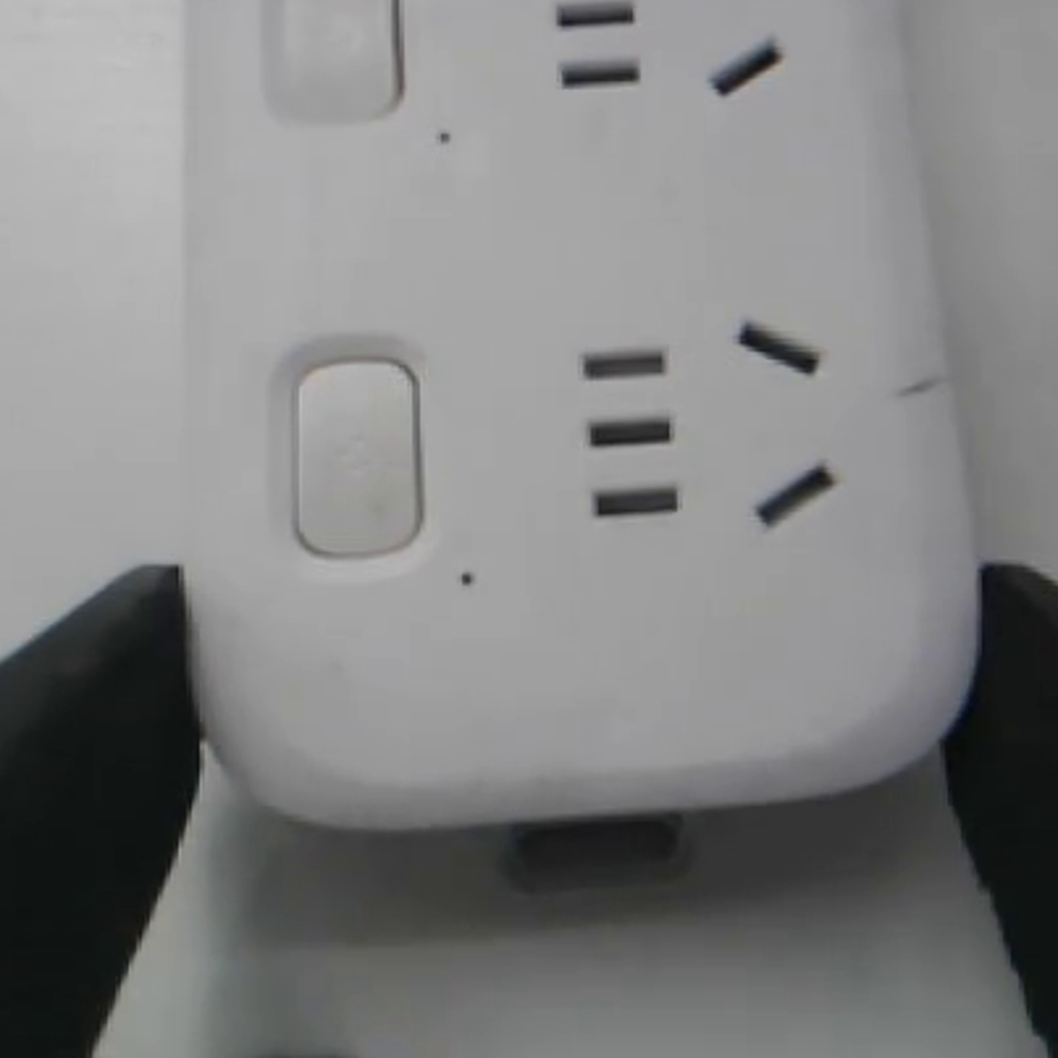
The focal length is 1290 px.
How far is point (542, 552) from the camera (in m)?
0.110
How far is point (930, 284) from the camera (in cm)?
11.9
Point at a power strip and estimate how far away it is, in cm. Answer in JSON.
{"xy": [581, 521], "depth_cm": 11.1}
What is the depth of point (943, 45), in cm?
15.7
